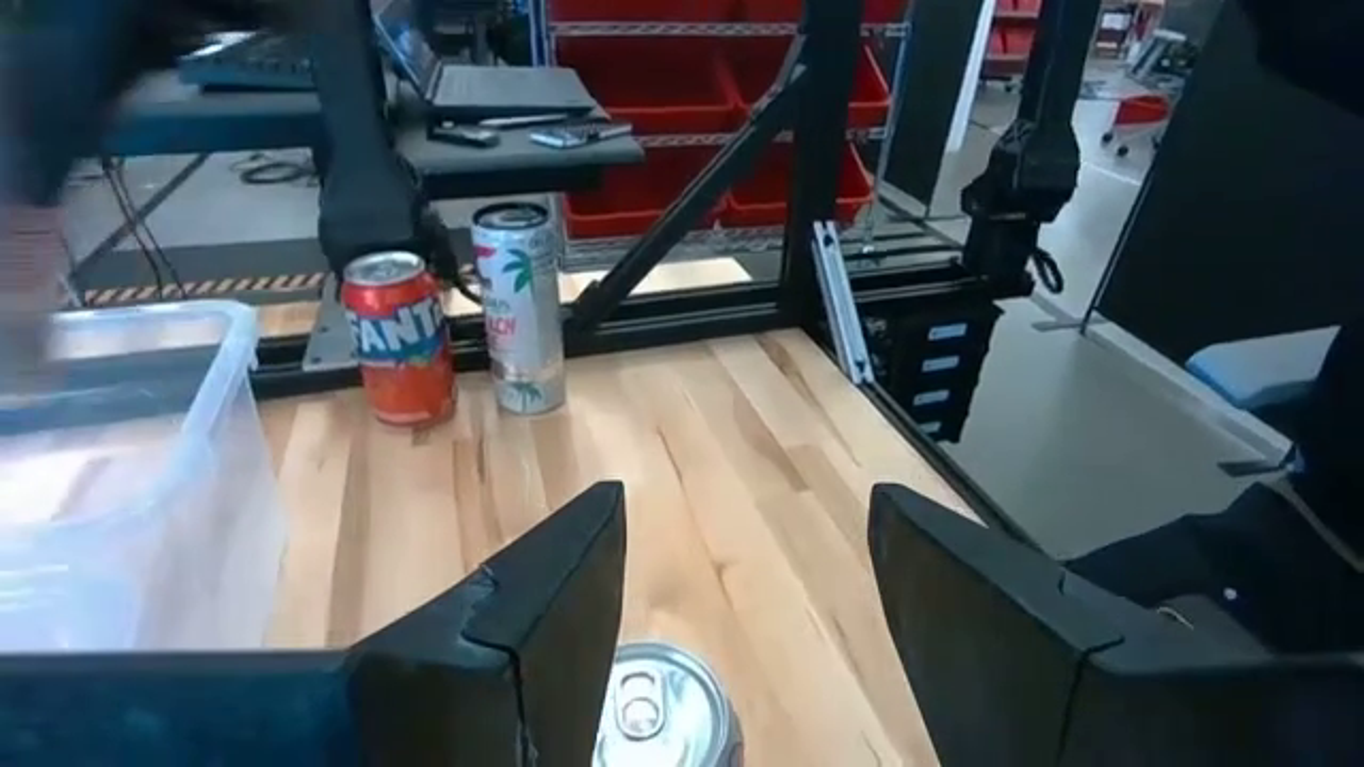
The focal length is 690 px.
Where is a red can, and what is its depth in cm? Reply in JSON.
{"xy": [391, 290], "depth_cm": 46.6}
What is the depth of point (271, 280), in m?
2.514
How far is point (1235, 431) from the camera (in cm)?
209.1
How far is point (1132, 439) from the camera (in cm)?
203.3
